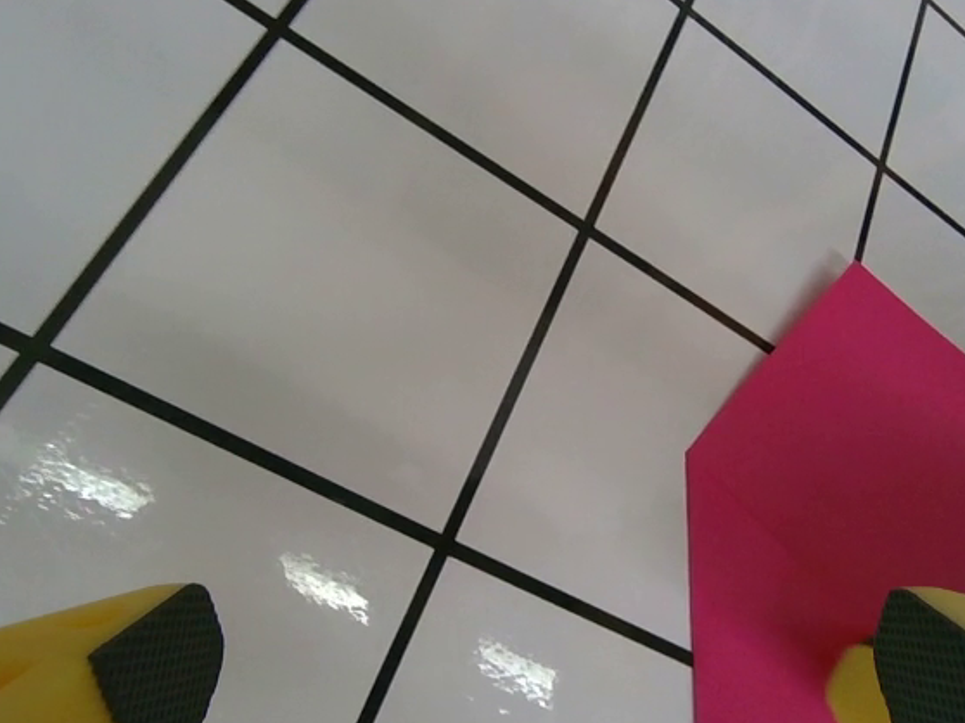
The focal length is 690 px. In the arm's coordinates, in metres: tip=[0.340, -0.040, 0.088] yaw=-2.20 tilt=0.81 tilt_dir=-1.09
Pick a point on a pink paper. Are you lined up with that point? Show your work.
Pink paper: pixel (870, 467)
Going straight down, the gripper lands at: (403, 583)
Gap right in the image ≈ 0.159 m
Gap up in the image ≈ 0.035 m
Image right, in the arm's axes = (cos(yaw), sin(yaw)) = (cos(-2.20), sin(-2.20)) = (-0.589, -0.808)
Image up, in the arm's axes = (-sin(yaw), cos(yaw)) = (0.808, -0.589)
Move = gap right × image right + gap up × image up = 0.159 × (-0.589, -0.808) + 0.035 × (0.808, -0.589) = (-0.065, -0.149) m
New position = tip + move = (0.340, -0.040) + (-0.065, -0.149) = (0.275, -0.189) m
Distance to move = √((-0.065)² + (-0.149)²) = 0.163 m
Lined up (within 0.02 m)? 0.163 ≥ 0.02, so no
